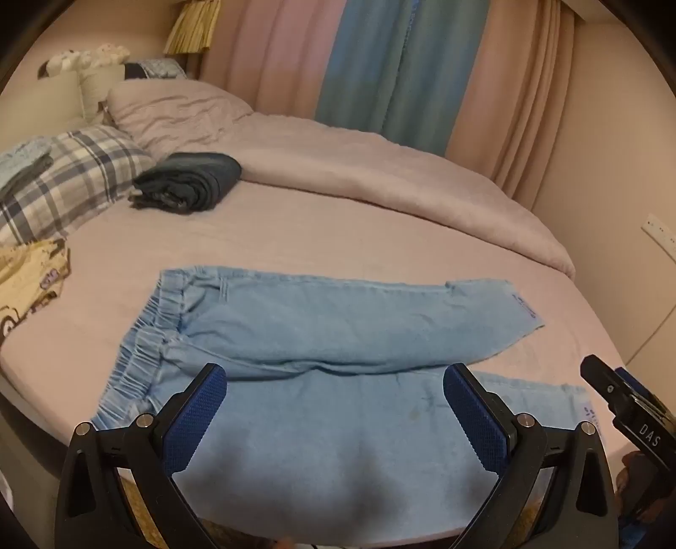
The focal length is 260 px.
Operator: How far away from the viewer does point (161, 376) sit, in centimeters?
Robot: 19.8
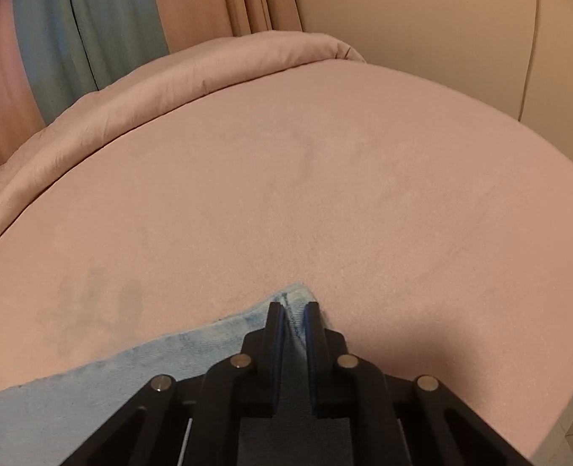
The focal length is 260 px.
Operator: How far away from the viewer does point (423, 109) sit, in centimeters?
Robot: 26.4
